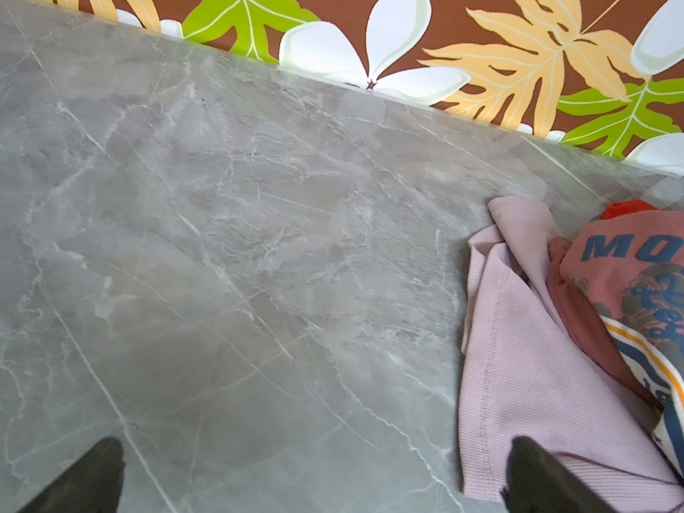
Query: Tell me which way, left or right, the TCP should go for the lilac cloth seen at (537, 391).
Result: right
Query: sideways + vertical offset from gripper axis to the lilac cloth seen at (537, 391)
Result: 148 millimeters right; 108 millimeters down
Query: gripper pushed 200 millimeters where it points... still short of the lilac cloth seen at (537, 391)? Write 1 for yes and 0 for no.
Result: 0
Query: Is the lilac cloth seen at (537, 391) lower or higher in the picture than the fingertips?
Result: higher
